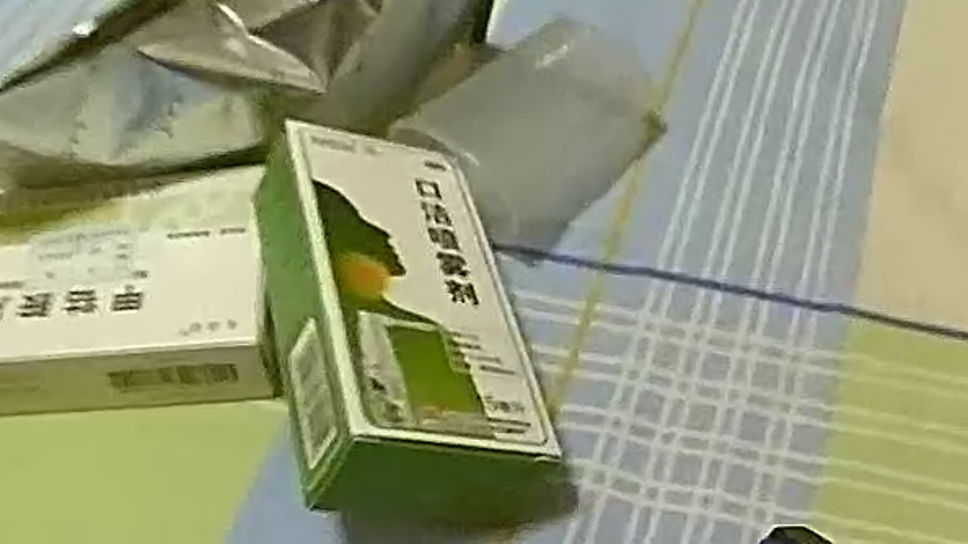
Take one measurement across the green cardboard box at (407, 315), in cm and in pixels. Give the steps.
Real span ≈ 6.5 cm
Endpoints: (267, 351), (505, 290)
Span in the image = sqrt((505 - 267)^2 + (351 - 290)^2) = 246 px
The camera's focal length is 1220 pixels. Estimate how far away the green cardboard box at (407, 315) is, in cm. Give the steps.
Distance from the camera = focal length * real span / span in the image = 1220 * 6.5 / 246 = 32.2 cm
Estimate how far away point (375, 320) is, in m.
0.299
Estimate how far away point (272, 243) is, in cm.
33.6
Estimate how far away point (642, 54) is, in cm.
41.6
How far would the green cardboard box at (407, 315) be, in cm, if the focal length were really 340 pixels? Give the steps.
Distance from the camera = focal length * real span / span in the image = 340 * 6.5 / 246 = 9.0 cm
